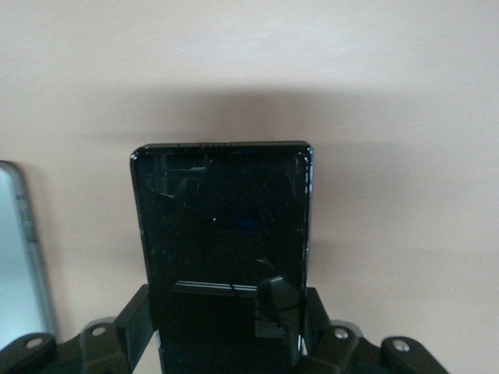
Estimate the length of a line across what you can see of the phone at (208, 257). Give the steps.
Physical size ≈ 6.9 cm
Opposite edges: (144, 257), (306, 257)
Size in pixels = 306 − 144 = 162 px
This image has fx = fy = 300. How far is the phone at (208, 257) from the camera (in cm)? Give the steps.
Depth = focal length × physical size ÷ size in pixels = 300 × 6.9 ÷ 162 = 12.8 cm
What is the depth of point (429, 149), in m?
0.16
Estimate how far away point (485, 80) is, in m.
0.15
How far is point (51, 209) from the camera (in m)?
0.19
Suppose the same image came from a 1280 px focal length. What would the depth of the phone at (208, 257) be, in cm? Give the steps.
Depth = focal length × physical size ÷ size in pixels = 1280 × 6.9 ÷ 162 = 54.5 cm
